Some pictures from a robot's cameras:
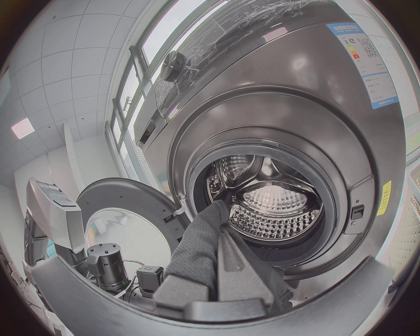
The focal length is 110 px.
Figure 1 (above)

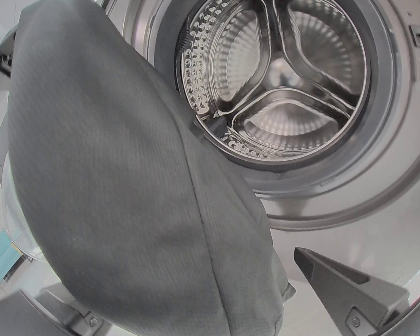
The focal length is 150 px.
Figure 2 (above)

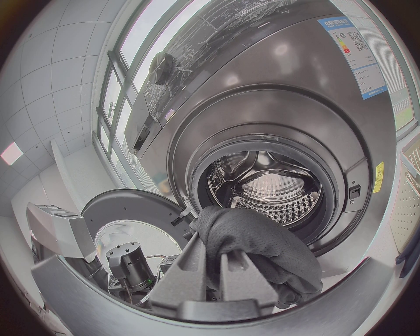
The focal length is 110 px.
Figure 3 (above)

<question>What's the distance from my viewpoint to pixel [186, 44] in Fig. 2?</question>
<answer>21.6 cm</answer>
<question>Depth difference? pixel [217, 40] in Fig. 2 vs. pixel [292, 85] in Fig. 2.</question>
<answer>6.0 cm</answer>
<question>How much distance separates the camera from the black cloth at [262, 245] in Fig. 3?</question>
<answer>6.3 cm</answer>
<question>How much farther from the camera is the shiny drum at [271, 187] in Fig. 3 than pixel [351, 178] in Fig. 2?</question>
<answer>36.3 cm</answer>
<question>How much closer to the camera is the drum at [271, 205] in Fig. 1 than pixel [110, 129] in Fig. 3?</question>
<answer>157.5 cm</answer>
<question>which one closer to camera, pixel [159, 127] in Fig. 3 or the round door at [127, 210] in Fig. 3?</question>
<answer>pixel [159, 127] in Fig. 3</answer>
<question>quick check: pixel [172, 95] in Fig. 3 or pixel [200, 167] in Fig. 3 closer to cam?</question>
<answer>pixel [172, 95] in Fig. 3</answer>
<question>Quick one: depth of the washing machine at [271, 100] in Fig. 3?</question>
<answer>11.9 cm</answer>
